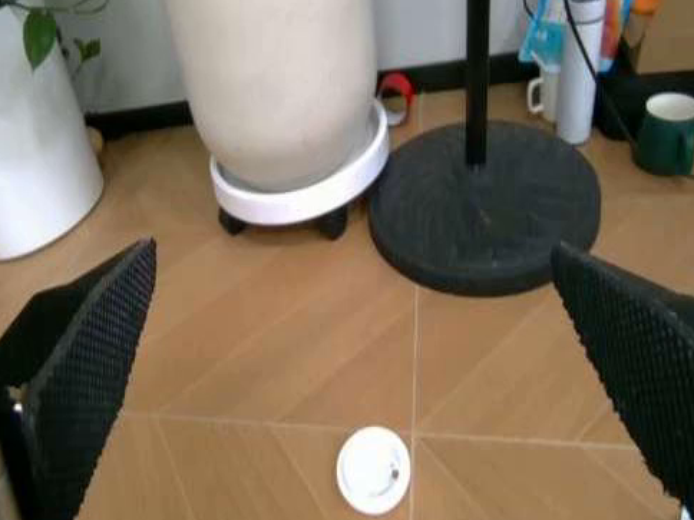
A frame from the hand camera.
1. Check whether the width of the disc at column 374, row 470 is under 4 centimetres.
no
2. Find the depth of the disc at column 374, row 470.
60.8 centimetres
